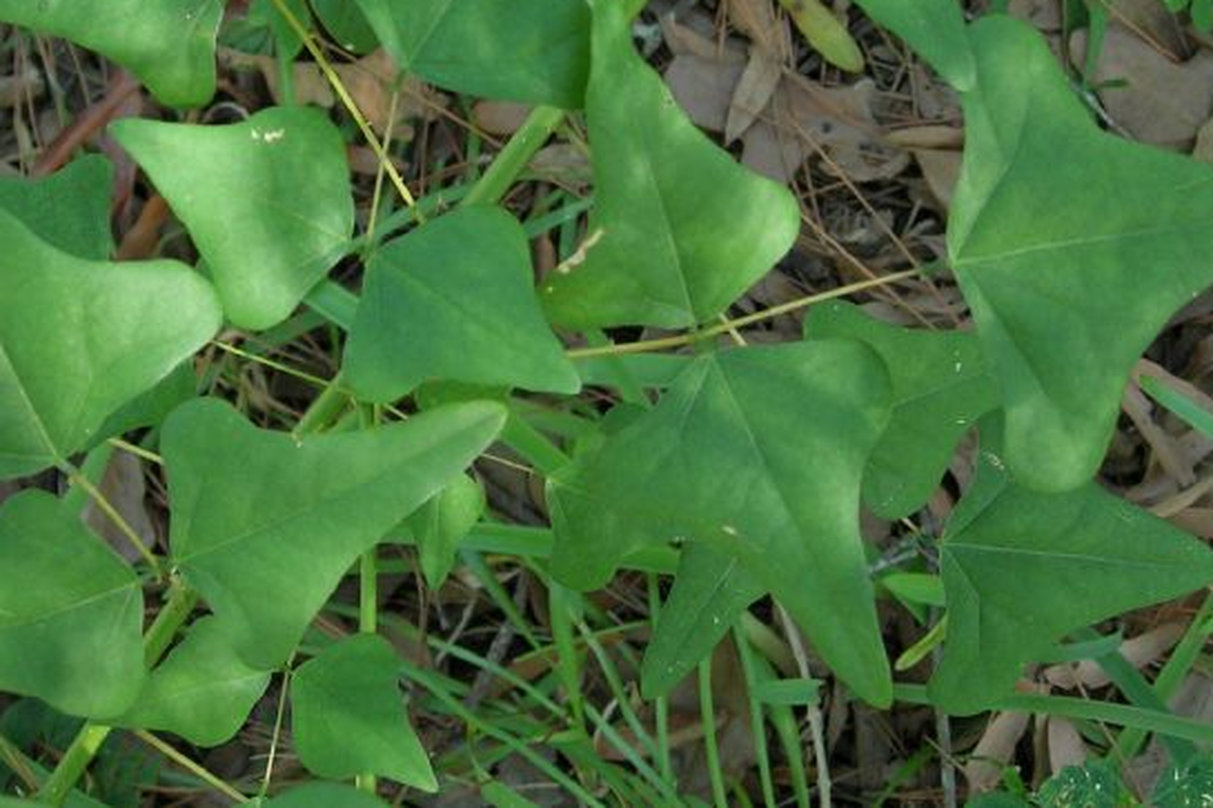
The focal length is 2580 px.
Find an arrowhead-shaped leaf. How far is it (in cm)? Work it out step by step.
Position in the image: (1082, 248)
Opposite edges: (1042, 38), (1091, 475)
Apparent size = √((1091 − 1042)² + (475 − 38)²) = 440 px
Physical size ≈ 7.0 cm
Depth = focal length × physical size ÷ apparent size = 2580 × 7.0 ÷ 440 = 41.0 cm
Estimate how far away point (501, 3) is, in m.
0.423
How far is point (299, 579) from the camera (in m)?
0.407
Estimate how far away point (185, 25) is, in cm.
45.4
